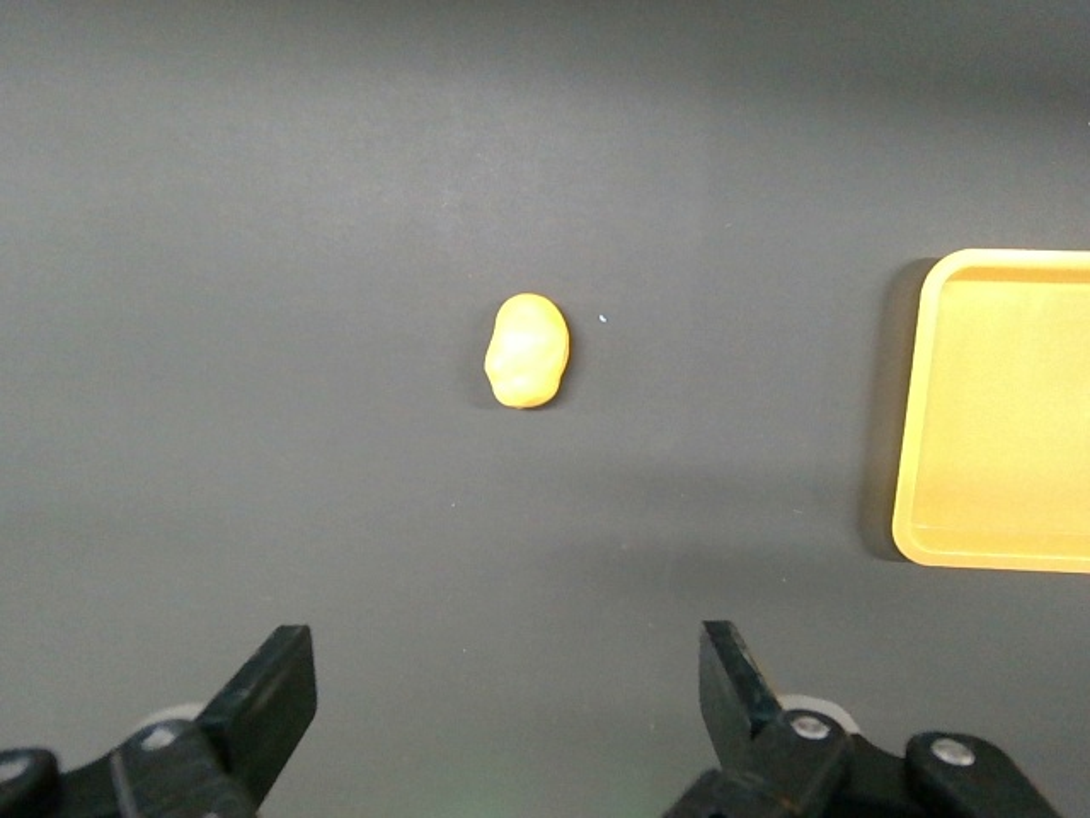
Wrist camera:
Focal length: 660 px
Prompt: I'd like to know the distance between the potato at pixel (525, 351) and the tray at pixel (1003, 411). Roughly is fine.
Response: Measured in 3D, the distance from the potato at pixel (525, 351) to the tray at pixel (1003, 411) is 0.41 m.

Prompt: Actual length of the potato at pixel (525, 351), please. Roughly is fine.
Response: Judging from the image, the potato at pixel (525, 351) is about 0.09 m long.

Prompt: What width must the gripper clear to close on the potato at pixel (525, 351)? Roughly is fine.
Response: The true width of the potato at pixel (525, 351) is 0.07 m.

